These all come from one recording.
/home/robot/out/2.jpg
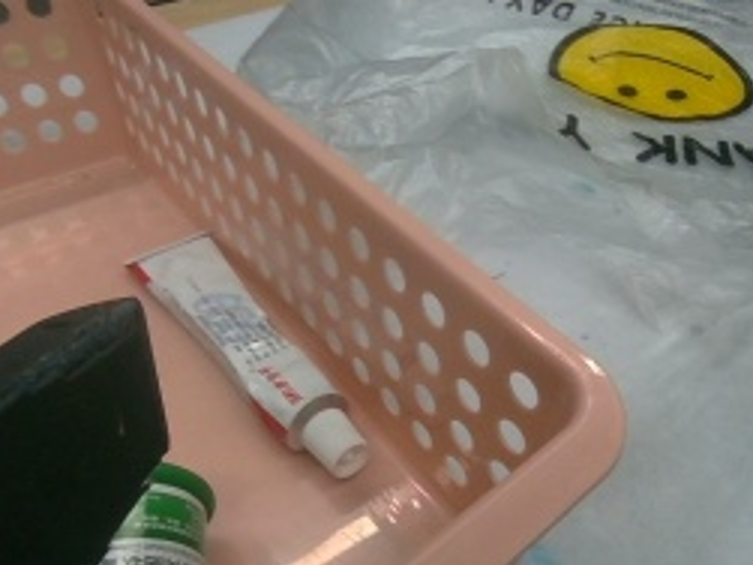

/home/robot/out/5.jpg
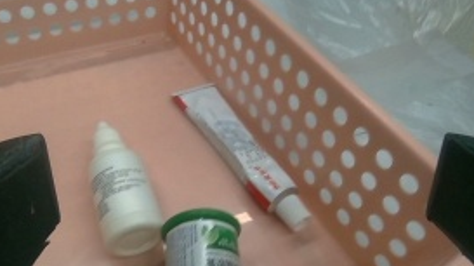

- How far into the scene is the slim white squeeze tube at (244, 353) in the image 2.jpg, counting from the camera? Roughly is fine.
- 0.21 meters
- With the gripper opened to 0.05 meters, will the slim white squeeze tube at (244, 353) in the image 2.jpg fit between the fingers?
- Yep
